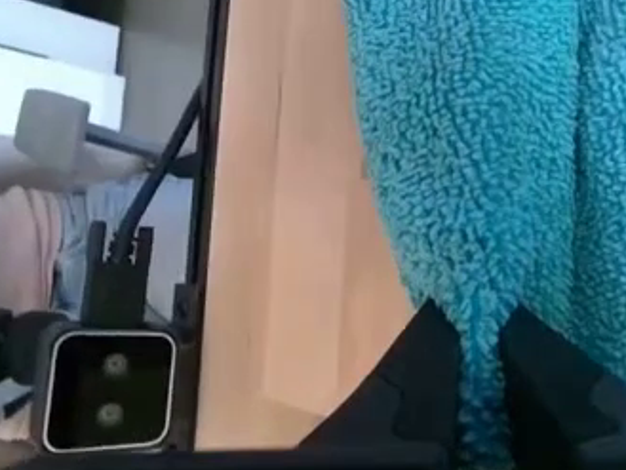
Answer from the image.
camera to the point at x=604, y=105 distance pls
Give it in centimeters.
About 10.2 cm
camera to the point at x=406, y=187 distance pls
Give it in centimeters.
About 10.3 cm
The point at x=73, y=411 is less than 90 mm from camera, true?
Nope
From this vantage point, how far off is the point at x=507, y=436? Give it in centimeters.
About 7.9 cm
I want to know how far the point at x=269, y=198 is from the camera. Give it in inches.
About 6.9 in
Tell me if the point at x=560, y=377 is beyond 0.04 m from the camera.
Yep
